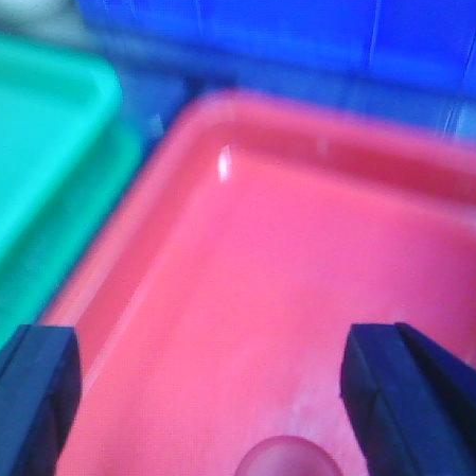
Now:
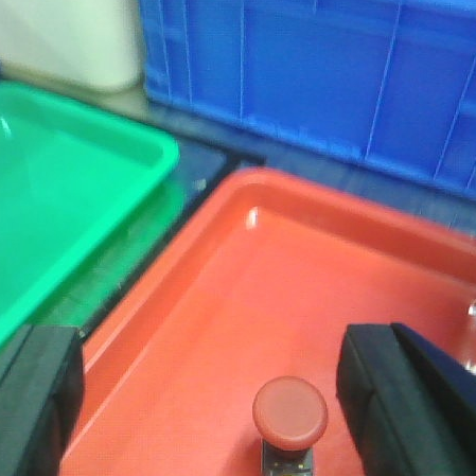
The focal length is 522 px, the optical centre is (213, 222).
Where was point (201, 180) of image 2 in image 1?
[155, 121]
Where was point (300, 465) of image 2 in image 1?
out of view
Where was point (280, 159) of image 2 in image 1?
[257, 76]
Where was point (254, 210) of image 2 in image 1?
[228, 153]
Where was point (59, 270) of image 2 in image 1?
out of view
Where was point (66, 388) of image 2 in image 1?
on the gripper
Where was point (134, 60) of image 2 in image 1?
out of view
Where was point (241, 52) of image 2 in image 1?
out of view
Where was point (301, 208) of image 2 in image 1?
[289, 144]
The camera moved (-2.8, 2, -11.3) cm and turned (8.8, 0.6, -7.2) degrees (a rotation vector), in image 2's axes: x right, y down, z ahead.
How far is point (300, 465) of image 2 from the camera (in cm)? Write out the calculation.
In image 1: out of view, so can't triangulate
Depth ≈ 28.3 cm
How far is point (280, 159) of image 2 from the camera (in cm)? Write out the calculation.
In image 1: (257, 76)
Lens distortion: small
Corrected for the turn = (257, 76) rotated by (-8.8, -0.6, 7.2) degrees = (263, 165)
Shift in x = 263 - 280 = -17 px
Pixels from centre = 263 - 213 = 50 px
Depth = (focal length · move right - pixels from centre · move ahead) / shift = (522 · (-2.8) - 50 · (-11.3)) / (-17) = (-1461.6 - (-565)) / (-17) = -896.6 / (-17) = 52.7 cm
